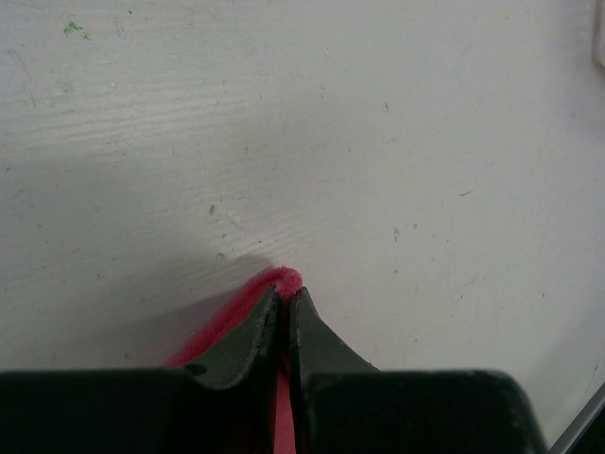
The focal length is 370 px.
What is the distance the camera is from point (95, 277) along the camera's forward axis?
0.398ft

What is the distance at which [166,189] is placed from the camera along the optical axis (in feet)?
0.429

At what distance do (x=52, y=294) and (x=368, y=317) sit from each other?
13.8 centimetres

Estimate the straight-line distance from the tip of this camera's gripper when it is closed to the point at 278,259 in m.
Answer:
0.017

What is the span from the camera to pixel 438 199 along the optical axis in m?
0.212

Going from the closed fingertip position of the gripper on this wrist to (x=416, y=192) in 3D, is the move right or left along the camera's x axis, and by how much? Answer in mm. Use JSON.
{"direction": "right", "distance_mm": 67}

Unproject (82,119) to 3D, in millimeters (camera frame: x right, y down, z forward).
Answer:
(-71, -35, 115)

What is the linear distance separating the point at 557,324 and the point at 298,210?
0.945ft

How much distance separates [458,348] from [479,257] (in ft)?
0.201

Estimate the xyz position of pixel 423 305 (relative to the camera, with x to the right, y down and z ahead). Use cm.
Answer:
(6.8, 4.5, 21.6)

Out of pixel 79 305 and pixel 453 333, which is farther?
pixel 453 333

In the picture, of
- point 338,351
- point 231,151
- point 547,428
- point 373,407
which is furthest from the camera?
point 547,428

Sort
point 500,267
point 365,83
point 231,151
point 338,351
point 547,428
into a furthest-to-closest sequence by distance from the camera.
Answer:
1. point 547,428
2. point 500,267
3. point 365,83
4. point 231,151
5. point 338,351

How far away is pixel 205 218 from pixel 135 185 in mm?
27

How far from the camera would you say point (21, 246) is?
110 mm

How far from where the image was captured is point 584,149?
310mm

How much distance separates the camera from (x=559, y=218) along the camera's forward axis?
0.299 meters

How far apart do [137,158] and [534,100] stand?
0.869 feet

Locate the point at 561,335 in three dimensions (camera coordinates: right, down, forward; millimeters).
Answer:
(229, 95, 329)

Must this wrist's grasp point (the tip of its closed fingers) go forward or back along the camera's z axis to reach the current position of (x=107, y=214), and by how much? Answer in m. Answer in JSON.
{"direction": "back", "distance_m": 0.027}

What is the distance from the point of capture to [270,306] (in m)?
0.116

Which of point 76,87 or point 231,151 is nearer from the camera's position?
point 76,87

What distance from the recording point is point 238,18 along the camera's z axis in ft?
0.452

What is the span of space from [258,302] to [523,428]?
0.319 feet

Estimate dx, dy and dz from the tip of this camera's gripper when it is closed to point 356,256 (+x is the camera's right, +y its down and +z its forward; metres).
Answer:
(0.032, -0.011, 0.035)

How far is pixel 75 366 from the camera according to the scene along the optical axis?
12.1 cm

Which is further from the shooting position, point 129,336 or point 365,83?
point 365,83
